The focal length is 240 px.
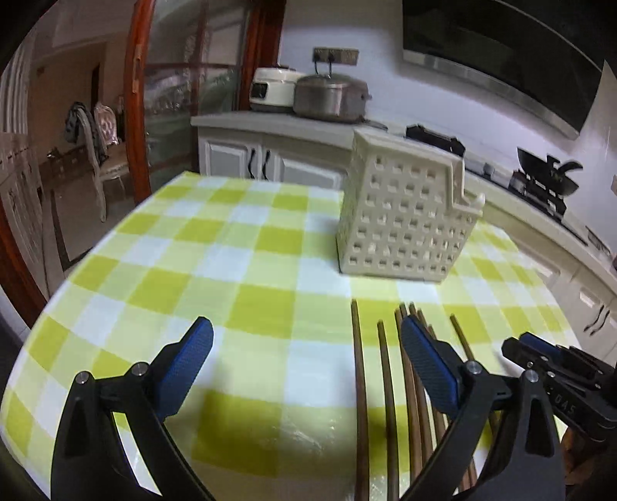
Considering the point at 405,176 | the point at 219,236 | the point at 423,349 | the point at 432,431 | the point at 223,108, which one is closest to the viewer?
the point at 423,349

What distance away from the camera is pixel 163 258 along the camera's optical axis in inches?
9.79

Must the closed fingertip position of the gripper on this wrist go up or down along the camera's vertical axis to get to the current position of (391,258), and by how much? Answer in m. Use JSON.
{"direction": "up", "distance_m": 0.029}

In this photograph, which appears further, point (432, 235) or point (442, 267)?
point (442, 267)

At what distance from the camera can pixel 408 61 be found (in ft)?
2.389

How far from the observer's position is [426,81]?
2.572 feet

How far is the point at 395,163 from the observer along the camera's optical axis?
0.614 feet

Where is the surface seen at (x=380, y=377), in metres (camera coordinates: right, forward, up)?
(0.059, 0.170, -0.101)

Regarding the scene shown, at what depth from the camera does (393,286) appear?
262 mm

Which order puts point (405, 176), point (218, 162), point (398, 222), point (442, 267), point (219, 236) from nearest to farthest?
point (405, 176), point (398, 222), point (442, 267), point (219, 236), point (218, 162)

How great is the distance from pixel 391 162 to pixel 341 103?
0.751 meters

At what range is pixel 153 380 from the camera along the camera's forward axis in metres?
0.060

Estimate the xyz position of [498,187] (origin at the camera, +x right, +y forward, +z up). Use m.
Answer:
(0.493, 0.451, 0.170)

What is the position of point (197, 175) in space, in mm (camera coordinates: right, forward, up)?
(-244, 467, 172)

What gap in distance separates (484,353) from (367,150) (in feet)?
0.788

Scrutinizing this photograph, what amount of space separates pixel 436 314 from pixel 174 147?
124.3cm

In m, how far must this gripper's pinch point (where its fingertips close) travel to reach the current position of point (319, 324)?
0.085

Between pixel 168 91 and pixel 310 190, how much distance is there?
37.34 inches

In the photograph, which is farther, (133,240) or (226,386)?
(133,240)

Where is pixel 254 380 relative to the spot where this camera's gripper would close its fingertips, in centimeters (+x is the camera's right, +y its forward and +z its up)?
(-4.0, 2.8, -6.0)

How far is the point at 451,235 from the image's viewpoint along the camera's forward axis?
228 mm

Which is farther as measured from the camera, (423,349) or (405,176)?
(405,176)

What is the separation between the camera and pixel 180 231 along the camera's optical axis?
0.296 m

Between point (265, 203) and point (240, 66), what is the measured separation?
4.057 feet

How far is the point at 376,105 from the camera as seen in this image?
0.973 metres

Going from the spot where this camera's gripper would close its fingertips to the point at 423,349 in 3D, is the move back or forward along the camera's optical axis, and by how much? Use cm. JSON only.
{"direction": "back", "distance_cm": 4.6}

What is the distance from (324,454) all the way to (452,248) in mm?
243
